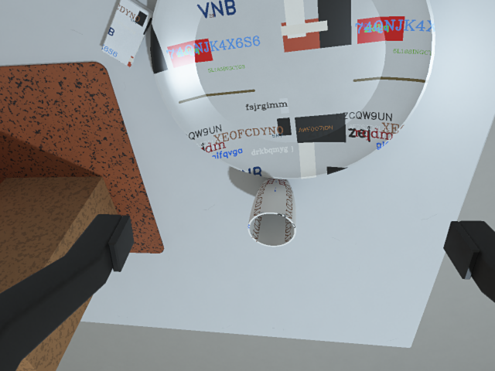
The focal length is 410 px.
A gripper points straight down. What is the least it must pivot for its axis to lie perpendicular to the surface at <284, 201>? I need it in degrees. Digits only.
87
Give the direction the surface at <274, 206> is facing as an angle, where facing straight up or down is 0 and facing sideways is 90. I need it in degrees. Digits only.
89
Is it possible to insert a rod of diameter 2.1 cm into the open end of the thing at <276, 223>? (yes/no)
Yes.
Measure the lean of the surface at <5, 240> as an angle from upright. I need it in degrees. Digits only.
0
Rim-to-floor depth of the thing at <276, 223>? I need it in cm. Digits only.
5.9
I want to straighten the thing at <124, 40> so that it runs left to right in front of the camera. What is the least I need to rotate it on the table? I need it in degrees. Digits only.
59
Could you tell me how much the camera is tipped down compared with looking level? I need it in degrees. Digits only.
50
